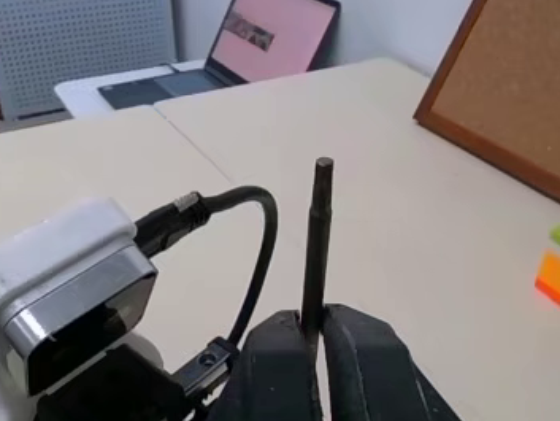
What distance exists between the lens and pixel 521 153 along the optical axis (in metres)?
0.654

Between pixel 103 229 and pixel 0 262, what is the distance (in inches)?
1.02

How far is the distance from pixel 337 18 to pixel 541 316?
2.350ft

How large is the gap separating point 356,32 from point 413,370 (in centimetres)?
101.3

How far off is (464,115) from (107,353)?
599 millimetres

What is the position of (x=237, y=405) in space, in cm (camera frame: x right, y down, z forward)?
(-0.5, 2.2, 7.0)

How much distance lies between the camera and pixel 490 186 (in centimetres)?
64.2

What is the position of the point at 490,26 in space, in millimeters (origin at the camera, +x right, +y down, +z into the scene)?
(226, -195, 706)

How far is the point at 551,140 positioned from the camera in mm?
632

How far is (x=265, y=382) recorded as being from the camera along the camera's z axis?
71 millimetres

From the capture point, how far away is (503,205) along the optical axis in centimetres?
61.3

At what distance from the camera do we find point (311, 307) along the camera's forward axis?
0.100m

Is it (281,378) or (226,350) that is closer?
(281,378)

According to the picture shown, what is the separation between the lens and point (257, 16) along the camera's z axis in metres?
1.202

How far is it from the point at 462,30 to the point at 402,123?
11.8cm

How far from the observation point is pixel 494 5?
0.708 metres

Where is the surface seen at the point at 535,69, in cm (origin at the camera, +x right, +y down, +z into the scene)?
(25.6, -14.0, 65.9)

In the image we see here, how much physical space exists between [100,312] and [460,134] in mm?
618

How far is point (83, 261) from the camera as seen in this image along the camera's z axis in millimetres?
153
